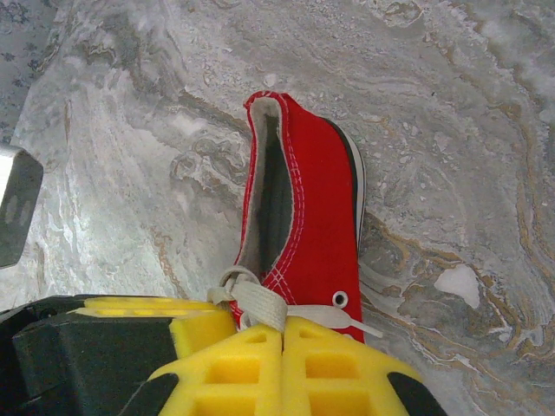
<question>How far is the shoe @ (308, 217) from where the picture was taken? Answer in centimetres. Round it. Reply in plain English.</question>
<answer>Close to 16 cm.</answer>
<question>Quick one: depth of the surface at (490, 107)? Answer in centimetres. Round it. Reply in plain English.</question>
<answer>About 17 cm from the camera.</answer>
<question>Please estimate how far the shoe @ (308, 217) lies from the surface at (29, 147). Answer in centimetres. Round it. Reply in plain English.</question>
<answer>41 cm or so.</answer>
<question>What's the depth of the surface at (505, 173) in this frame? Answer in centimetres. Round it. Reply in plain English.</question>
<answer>The camera is 17 cm from the surface at (505, 173).</answer>
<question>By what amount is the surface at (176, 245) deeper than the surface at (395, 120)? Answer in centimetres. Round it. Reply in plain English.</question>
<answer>Close to 7 cm.</answer>
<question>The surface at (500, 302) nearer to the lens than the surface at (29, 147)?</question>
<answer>yes</answer>
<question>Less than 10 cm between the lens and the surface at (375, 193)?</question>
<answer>no</answer>
